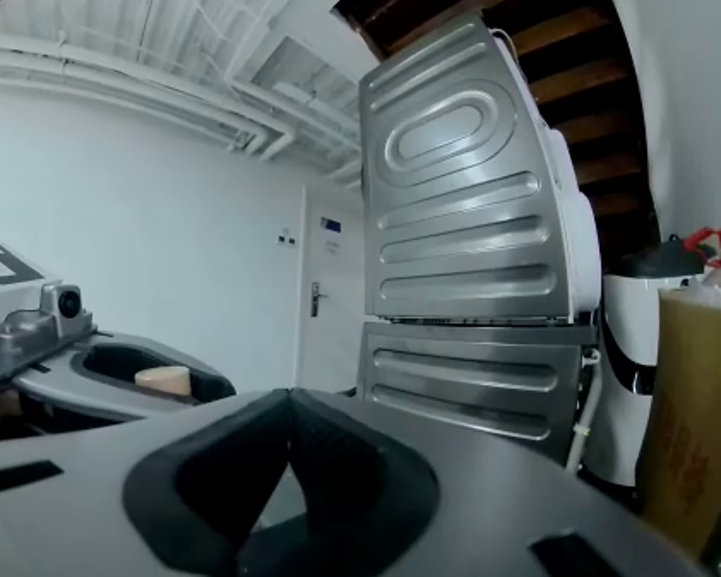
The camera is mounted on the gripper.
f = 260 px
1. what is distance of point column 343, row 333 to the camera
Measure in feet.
The distance between the camera and point column 343, row 333 comes out to 8 feet.
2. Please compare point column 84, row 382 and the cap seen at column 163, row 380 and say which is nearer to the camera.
Of point column 84, row 382 and the cap seen at column 163, row 380, the camera is closer to point column 84, row 382.
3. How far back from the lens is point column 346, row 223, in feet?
The camera sees point column 346, row 223 at a depth of 9 feet.
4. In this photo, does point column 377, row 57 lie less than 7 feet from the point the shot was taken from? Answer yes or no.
Yes.
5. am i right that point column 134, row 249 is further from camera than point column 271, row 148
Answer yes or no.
No.
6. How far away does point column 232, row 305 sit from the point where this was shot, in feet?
Point column 232, row 305 is at a depth of 6 feet.
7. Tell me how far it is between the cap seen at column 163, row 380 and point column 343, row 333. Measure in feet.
The segment joining the cap seen at column 163, row 380 and point column 343, row 333 has a length of 8 feet.
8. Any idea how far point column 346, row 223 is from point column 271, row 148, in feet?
The estimated distance from point column 271, row 148 to point column 346, row 223 is 4 feet.
